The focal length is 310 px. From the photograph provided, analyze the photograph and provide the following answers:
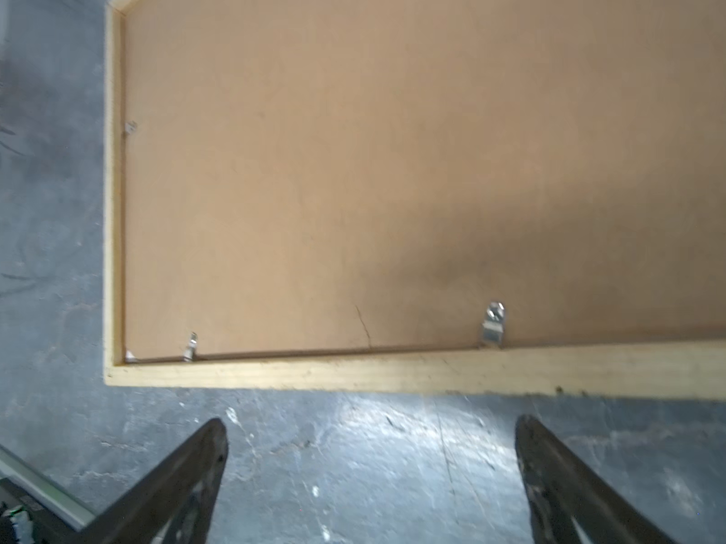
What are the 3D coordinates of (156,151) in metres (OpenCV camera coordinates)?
(-0.182, -0.100, 0.274)

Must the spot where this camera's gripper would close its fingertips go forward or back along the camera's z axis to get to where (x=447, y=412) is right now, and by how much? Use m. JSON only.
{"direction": "forward", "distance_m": 0.050}

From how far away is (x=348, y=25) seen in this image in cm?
17.9

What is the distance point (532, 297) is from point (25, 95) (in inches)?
27.18

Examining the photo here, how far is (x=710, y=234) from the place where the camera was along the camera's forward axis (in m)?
0.105

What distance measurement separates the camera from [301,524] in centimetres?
18.4

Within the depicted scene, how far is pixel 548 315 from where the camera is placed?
0.128m

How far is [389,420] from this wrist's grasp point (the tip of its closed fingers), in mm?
69

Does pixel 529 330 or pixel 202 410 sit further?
pixel 202 410

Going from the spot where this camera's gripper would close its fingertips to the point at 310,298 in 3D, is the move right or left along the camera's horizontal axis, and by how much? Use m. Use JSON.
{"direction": "left", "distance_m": 0.032}

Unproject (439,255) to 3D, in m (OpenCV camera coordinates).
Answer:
(0.038, -0.008, 0.151)

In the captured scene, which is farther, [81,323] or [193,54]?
[81,323]

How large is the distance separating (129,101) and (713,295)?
43.7 centimetres

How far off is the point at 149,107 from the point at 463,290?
0.317 m

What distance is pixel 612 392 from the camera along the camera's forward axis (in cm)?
10.7

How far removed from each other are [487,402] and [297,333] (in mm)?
109

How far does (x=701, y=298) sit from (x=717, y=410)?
0.035 meters

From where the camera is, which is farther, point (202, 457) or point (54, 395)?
point (54, 395)

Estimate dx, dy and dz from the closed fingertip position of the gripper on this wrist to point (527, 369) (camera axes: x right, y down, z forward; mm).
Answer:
(63, -12, 24)

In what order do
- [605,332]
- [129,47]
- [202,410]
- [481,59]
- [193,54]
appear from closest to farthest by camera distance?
[605,332]
[481,59]
[202,410]
[193,54]
[129,47]

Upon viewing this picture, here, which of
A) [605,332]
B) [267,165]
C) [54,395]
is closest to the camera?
[605,332]

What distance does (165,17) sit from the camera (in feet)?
0.912

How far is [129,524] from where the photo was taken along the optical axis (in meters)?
0.066

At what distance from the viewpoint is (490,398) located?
0.137m

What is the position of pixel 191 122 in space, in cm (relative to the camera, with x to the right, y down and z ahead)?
(-13.9, -11.4, 24.9)

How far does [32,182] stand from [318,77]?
471 mm

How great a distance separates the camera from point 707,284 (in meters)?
0.105
